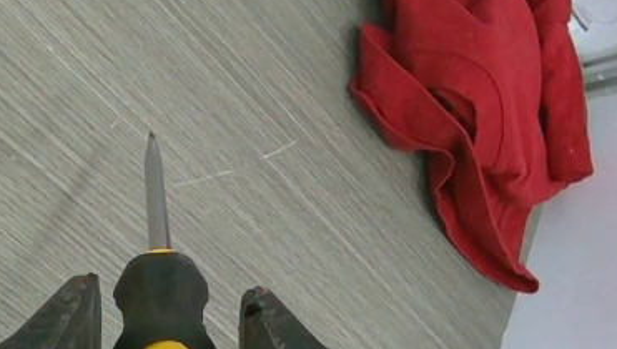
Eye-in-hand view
pixel x=44, y=148 observed depth ... 28.7 centimetres
range to pixel x=577, y=163 ... 53.0 centimetres
farther from viewpoint pixel x=70, y=32 vs pixel x=365, y=155 ... Pixel x=365, y=155
pixel x=499, y=117 camera depth ... 44.8 centimetres
closest between pixel x=313, y=221 and pixel x=225, y=311 ... Pixel x=225, y=311
straight-line distance pixel x=577, y=163 to pixel x=44, y=148 ... 37.9 centimetres
point-to-point distance pixel x=70, y=32–pixel x=225, y=311 ... 14.9 centimetres
